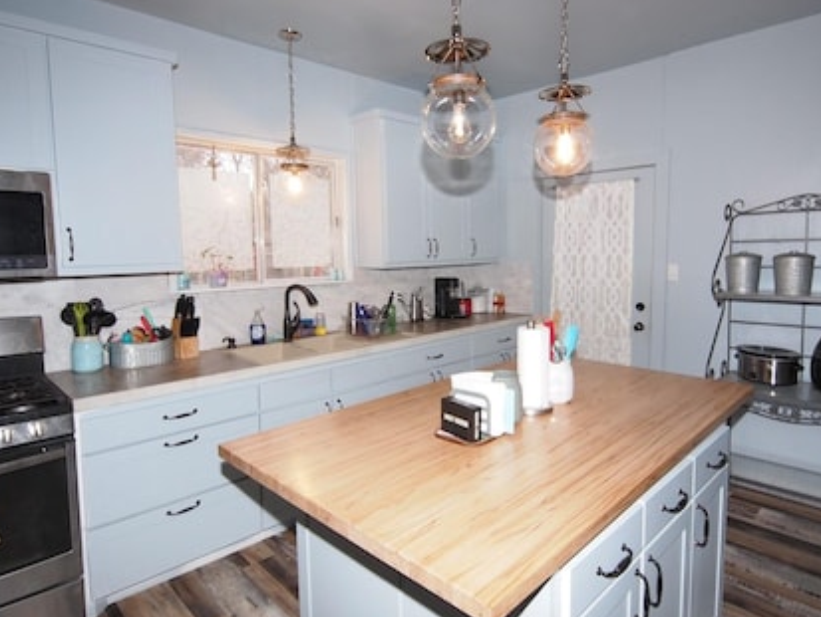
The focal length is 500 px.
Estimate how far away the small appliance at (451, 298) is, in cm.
407.0
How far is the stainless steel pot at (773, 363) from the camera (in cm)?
276.4
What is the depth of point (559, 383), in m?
1.811
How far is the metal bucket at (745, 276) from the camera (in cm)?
293.8
